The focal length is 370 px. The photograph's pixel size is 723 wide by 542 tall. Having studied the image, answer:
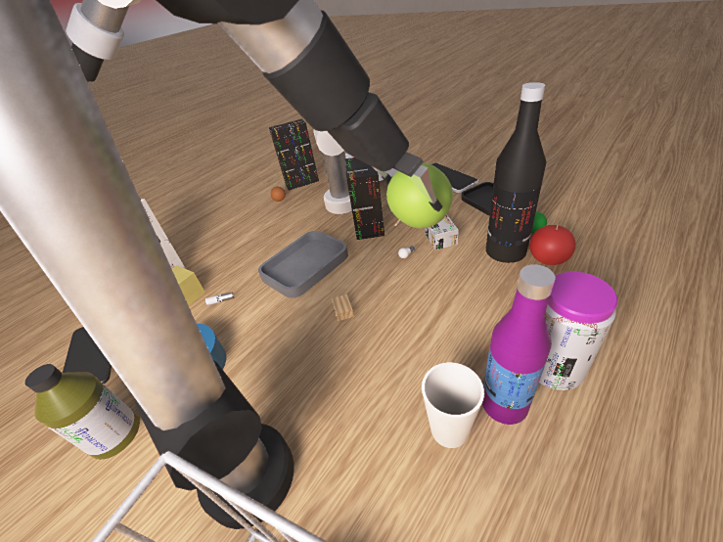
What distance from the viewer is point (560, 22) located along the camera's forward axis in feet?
7.207

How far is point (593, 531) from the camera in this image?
37.4cm

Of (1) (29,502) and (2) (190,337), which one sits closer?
(2) (190,337)

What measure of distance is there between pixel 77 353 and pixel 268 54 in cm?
64.5

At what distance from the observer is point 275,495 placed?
0.411m

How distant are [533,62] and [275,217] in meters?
1.486

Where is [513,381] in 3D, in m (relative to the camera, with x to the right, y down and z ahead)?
(0.167, 0.121, 0.402)

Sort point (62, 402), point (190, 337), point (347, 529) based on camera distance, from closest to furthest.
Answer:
point (190, 337) < point (347, 529) < point (62, 402)

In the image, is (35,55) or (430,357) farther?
(430,357)

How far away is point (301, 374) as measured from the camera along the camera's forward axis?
1.841ft

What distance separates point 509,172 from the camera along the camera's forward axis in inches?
22.64

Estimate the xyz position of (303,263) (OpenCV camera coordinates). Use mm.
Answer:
(-120, -15, 758)

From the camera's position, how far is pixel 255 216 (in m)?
0.930

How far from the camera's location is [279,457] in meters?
0.437

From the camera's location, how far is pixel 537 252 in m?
0.645

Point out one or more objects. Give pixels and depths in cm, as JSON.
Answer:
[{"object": "bottle", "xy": [518, 182], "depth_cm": 57.7}, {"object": "cup", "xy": [451, 398], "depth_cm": 46.4}, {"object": "box", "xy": [442, 234], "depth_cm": 71.8}]

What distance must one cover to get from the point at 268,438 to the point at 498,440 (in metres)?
0.285

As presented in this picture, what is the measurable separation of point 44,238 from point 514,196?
58.7 cm
